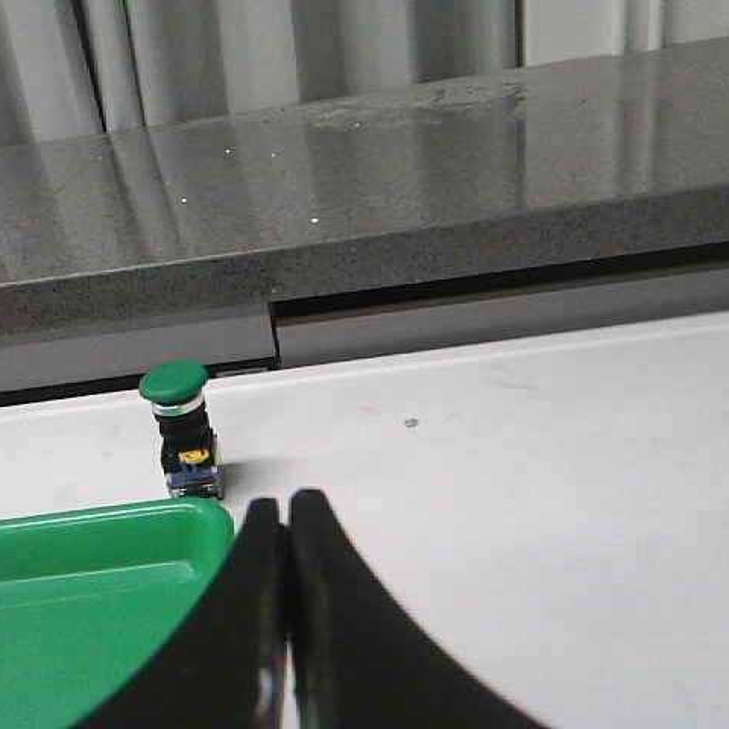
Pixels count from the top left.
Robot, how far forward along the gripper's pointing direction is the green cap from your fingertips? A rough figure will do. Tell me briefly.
27 cm from the fingertips.
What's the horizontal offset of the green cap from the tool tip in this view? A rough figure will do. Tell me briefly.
6 cm left or so.
